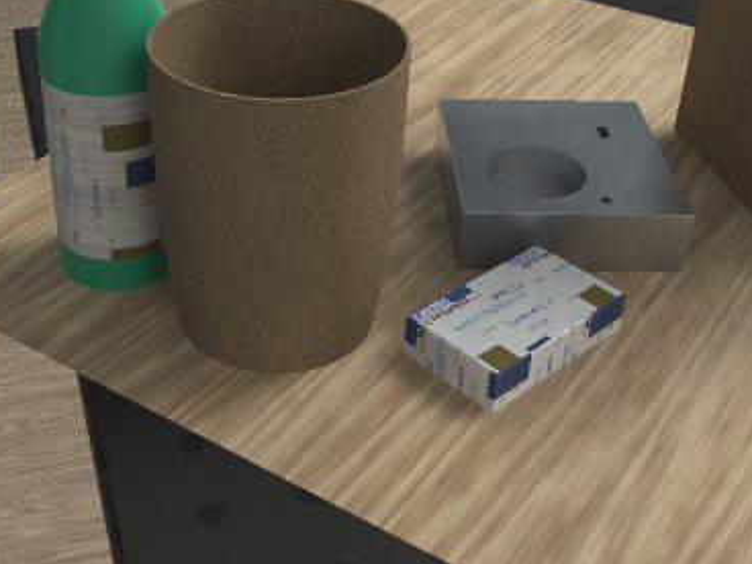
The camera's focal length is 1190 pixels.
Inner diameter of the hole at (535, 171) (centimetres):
4.2
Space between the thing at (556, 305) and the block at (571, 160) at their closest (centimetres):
0.6
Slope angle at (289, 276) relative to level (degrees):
86
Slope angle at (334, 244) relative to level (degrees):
87
